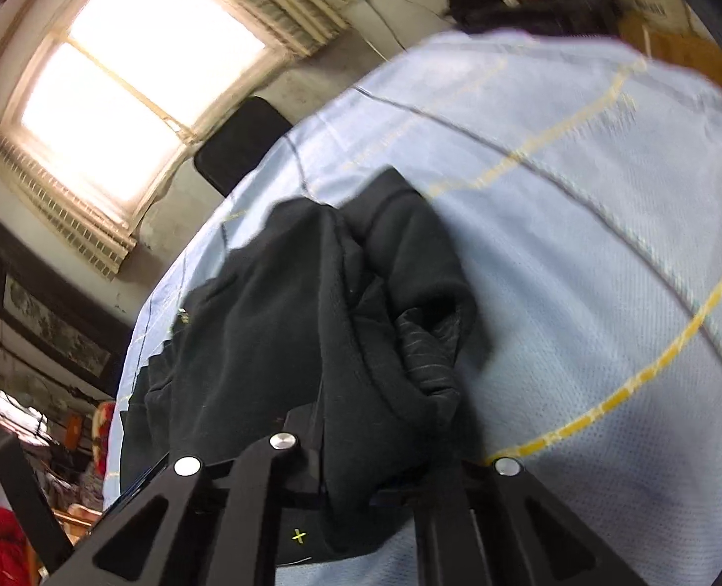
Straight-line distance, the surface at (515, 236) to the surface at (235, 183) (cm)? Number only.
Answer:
126.1
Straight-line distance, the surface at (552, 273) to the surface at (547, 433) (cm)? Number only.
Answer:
7.2
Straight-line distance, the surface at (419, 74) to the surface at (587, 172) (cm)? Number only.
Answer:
35.3
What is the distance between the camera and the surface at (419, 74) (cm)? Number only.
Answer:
37.0
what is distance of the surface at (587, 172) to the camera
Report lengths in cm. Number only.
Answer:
13.4
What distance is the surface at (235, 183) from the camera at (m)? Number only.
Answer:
1.160
